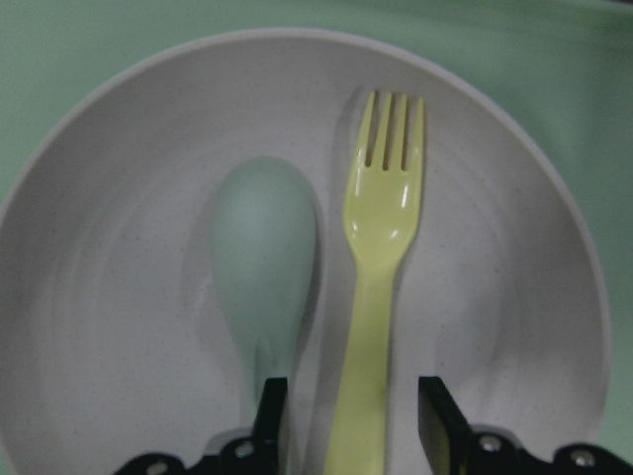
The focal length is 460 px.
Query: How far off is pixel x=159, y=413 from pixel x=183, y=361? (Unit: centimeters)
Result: Around 2.2 cm
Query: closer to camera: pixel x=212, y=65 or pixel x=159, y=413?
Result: Pixel x=212, y=65
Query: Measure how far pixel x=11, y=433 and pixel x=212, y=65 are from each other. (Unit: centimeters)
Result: Around 14.1 cm
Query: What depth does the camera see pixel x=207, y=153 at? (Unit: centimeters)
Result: Around 15.6 cm
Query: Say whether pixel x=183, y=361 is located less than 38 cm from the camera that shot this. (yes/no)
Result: Yes
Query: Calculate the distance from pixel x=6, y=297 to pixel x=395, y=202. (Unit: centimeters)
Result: Around 13.3 cm
